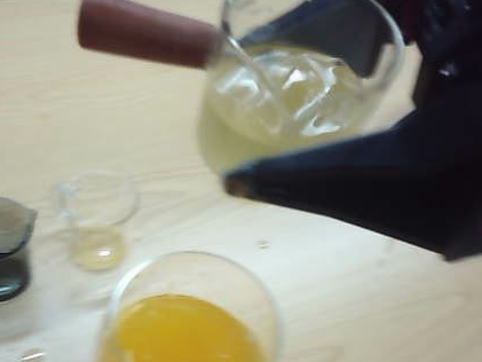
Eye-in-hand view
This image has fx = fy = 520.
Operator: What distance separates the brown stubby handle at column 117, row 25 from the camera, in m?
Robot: 0.171 m
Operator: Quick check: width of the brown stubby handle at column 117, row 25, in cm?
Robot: 1.6 cm
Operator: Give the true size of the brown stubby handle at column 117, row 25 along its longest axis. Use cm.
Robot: 4.5 cm
